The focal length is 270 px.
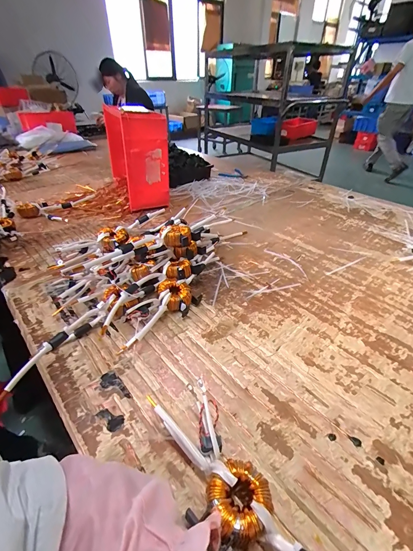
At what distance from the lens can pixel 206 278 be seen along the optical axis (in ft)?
2.082

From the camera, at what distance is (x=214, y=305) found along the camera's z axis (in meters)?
0.564

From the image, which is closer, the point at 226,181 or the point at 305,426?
the point at 305,426

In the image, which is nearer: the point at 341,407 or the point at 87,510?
the point at 87,510

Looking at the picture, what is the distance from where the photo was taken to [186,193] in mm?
1065

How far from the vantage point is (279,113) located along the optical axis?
212.7cm

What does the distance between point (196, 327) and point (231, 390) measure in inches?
5.44

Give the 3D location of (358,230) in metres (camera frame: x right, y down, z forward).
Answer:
(0.466, -0.137, 0.823)

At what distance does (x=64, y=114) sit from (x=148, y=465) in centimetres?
246.4

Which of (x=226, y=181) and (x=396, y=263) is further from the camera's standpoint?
(x=226, y=181)

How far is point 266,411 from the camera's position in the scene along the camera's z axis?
0.394m

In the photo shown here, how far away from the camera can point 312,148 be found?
2533 mm

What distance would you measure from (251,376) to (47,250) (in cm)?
62.4

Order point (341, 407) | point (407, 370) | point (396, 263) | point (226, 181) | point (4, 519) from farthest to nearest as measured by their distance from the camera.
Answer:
point (226, 181) > point (396, 263) > point (407, 370) > point (341, 407) > point (4, 519)

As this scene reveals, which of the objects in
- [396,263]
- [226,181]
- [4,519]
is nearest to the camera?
[4,519]

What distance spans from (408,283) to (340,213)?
0.370 m

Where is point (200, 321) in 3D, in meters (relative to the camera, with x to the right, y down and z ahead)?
(-0.012, 0.091, 0.529)

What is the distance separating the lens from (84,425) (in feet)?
1.222

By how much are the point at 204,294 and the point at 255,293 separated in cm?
11.5

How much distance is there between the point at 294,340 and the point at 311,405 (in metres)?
0.121

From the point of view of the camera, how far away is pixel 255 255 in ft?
2.332

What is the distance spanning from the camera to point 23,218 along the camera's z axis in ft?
2.866

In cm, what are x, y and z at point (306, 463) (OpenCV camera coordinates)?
(12.7, 24.0, 34.2)
